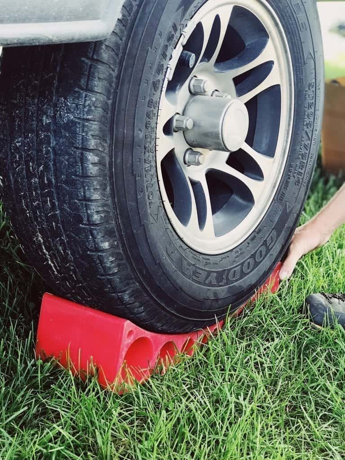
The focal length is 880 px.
If I'm looking through this camera, how far away is the center hub cap at [217, 122]? Use cm.

Close to 120.6 cm.

Set the gripper width for the center hub cap at [217, 122]: how wide is it? Use cm.

Around 7.3 cm, I'd say.

From where this photo was taken, how far away is the red plastic wheel chock at [115, 341]? Use cm.

About 115.8 cm from the camera.

